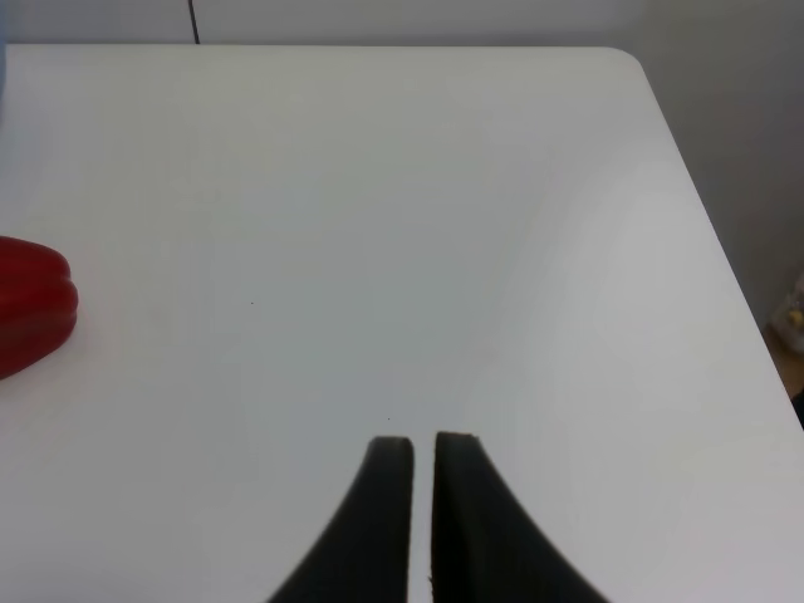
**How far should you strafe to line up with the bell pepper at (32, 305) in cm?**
Something like 21.0 centimetres to the left.

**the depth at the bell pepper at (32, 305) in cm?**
Around 42.9 centimetres.

